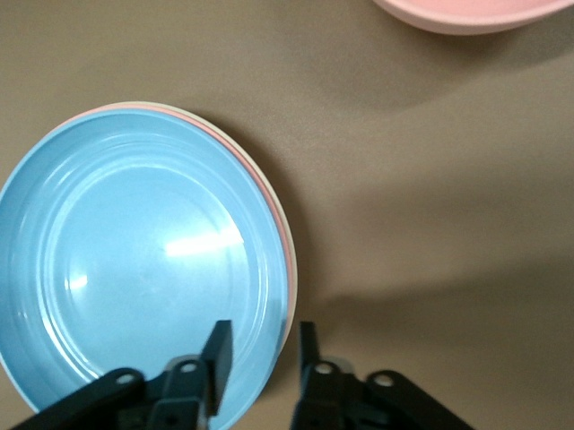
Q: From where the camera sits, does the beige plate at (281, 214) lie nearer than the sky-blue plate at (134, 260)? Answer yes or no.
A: yes
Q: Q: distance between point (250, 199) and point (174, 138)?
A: ~59 millimetres
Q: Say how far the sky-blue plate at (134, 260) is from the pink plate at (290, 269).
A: ~112 millimetres
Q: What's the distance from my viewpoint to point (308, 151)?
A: ~206 millimetres
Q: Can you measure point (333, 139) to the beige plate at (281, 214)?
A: ~55 millimetres
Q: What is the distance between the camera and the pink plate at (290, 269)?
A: ~188 millimetres
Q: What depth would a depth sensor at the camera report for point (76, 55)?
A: ~239 millimetres
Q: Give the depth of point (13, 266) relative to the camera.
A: ~238 millimetres
